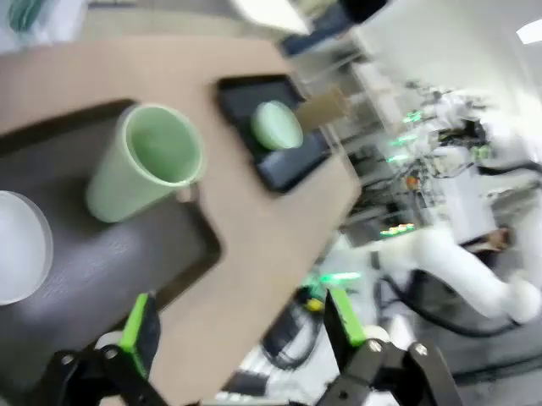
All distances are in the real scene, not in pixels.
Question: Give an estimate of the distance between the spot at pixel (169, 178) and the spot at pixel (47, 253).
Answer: Close to 17.5 centimetres.

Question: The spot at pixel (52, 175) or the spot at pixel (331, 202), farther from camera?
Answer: The spot at pixel (331, 202) is more distant.

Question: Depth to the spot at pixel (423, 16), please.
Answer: It's about 369.8 centimetres away.

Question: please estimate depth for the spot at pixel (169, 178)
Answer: Its depth is about 33.1 centimetres.

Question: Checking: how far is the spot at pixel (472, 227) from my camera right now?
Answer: Estimated at 203.6 centimetres.

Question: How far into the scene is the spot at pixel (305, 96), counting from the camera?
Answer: I'd say 92.5 centimetres.

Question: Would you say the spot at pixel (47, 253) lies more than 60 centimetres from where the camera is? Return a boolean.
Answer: False

